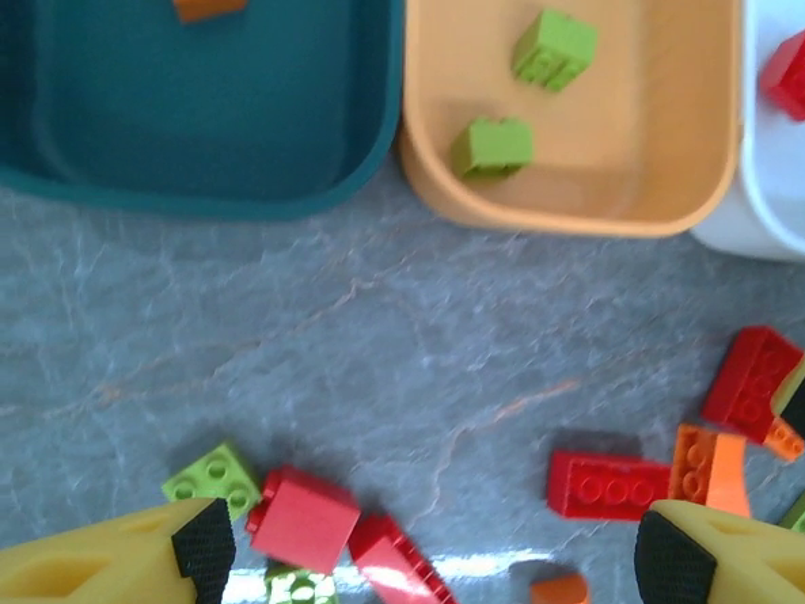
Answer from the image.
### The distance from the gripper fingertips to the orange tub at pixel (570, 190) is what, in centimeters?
24.6 centimeters

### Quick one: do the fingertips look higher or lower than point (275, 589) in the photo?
higher

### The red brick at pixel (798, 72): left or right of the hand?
right

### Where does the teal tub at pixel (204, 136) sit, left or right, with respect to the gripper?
left

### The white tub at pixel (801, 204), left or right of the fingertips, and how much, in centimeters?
right by 23.5 centimeters

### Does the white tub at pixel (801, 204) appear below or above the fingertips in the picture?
above

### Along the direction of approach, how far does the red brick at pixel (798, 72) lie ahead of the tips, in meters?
0.283 meters

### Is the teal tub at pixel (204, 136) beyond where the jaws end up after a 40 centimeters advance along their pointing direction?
no

